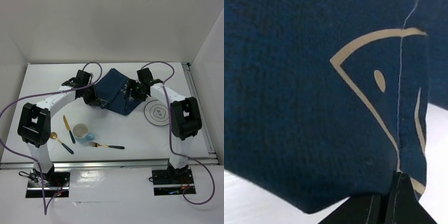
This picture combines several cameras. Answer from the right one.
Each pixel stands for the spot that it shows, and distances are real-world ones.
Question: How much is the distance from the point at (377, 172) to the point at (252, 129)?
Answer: 0.049 metres or so.

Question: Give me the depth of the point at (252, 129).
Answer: Its depth is about 0.130 metres.

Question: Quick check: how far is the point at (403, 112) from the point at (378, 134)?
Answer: Approximately 0.031 metres.

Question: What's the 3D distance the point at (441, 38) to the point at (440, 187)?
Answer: Close to 0.134 metres.

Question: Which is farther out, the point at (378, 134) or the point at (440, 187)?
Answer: The point at (440, 187) is more distant.

